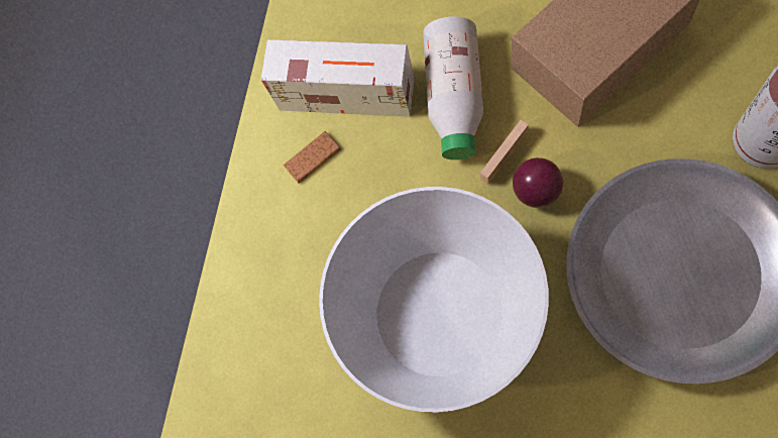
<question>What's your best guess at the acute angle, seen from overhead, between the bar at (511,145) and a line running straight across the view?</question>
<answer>approximately 52 deg</answer>
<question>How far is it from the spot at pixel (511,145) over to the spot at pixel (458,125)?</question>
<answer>approximately 2.0 in</answer>
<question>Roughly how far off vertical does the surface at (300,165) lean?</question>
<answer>approximately 90 deg</answer>
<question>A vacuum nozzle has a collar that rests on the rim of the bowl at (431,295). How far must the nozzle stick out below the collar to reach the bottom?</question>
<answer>approximately 3.0 in</answer>
